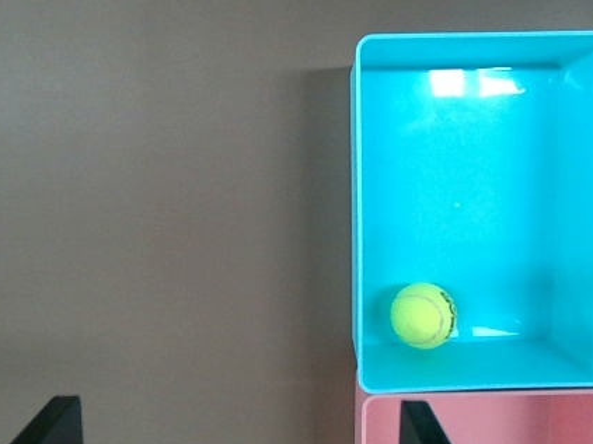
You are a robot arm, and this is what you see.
**Question:** How wide does the hand have to open to take the yellow-green tennis ball?
**Answer:** About 65mm

**Question:** Estimate the distance that separates the blue bin at (487,45) and the pink bin at (502,416).
**Answer:** About 402mm

**Question:** From this vantage point, how far off is the yellow-green tennis ball?
**Answer:** About 536mm

**Question:** checking depth order, the blue bin at (487,45) or the pink bin at (502,416) nearer the camera?
**Answer:** The blue bin

